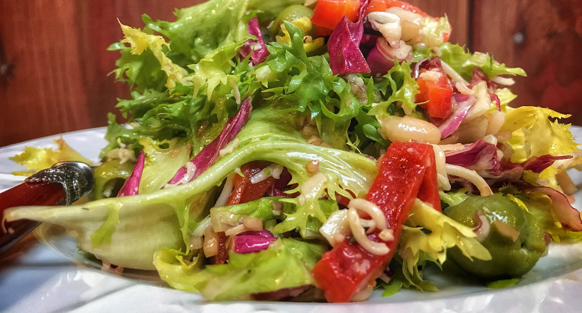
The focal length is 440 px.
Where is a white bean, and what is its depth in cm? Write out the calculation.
Position in the image: (410, 129)
Opposite edges: (382, 125), (440, 134)
Apparent size = sqrt((440 - 382)^2 + (134 - 125)^2) = 59 px
Real size: about 1.6 cm
Depth = focal length * real size / apparent size = 440 * 1.6 / 59 = 11.9 cm
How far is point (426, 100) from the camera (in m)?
0.13
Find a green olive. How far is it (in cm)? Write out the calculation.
Position in the image: (501, 238)
Opposite edges: (459, 203), (532, 265)
Apparent size = sqrt((532 - 459)^2 + (265 - 203)^2) = 96 px
Real size: about 2.1 cm
Depth = focal length * real size / apparent size = 440 * 2.1 / 96 = 9.6 cm
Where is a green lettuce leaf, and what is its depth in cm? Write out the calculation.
Position in the image: (192, 196)
Opposite edges: (8, 220), (364, 155)
Apparent size = sqrt((364 - 8)^2 + (220 - 155)^2) = 362 px
Real size: about 8.9 cm
Depth = focal length * real size / apparent size = 440 * 8.9 / 362 = 10.8 cm
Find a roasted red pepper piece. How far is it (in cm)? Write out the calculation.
Position in the image: (395, 210)
Opposite edges: (328, 301), (428, 145)
Apparent size = sqrt((428 - 328)^2 + (301 - 145)^2) = 185 px
Real size: about 4.0 cm
Depth = focal length * real size / apparent size = 440 * 4.0 / 185 = 9.5 cm
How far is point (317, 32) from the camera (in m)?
0.15
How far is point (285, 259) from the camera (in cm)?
9.3
